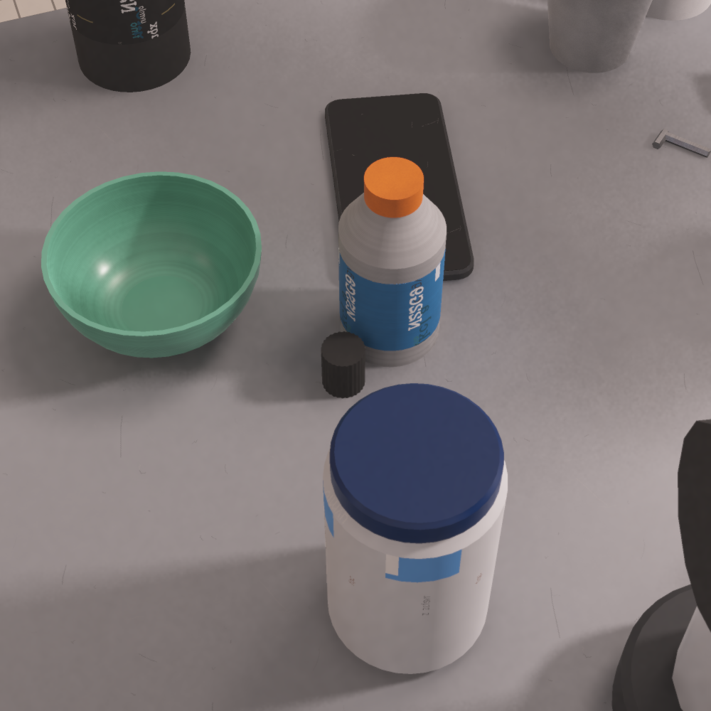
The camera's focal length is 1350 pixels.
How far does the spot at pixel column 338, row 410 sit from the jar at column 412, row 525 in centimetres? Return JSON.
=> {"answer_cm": 20.7}
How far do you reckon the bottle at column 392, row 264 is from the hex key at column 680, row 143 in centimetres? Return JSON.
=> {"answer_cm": 26.8}
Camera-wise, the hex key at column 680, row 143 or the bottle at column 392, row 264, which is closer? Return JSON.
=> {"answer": "bottle"}
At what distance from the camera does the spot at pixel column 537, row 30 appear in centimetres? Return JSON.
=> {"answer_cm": 93.2}
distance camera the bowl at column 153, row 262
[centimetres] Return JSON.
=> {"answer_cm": 79.6}
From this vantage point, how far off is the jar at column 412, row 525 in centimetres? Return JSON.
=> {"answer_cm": 53.8}
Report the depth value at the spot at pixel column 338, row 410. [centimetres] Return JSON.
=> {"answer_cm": 73.9}
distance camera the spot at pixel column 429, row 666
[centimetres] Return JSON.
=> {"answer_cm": 63.5}
